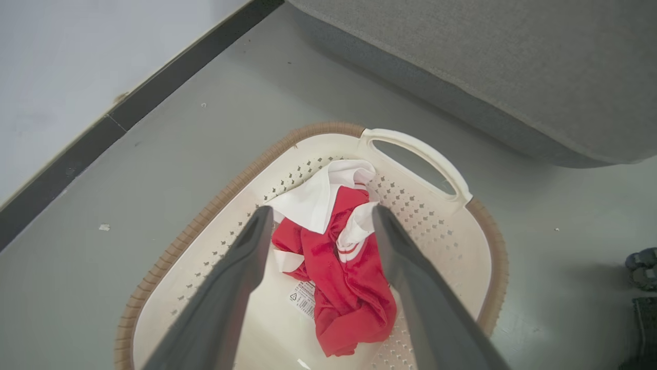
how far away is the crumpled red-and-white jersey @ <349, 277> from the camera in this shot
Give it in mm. 281
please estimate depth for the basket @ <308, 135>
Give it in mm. 250
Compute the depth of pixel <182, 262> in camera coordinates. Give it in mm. 212
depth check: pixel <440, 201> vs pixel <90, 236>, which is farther pixel <90, 236>
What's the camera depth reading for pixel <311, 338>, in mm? 308
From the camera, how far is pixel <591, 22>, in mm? 195
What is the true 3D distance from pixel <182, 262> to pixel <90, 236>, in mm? 271
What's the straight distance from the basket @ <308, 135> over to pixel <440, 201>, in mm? 146
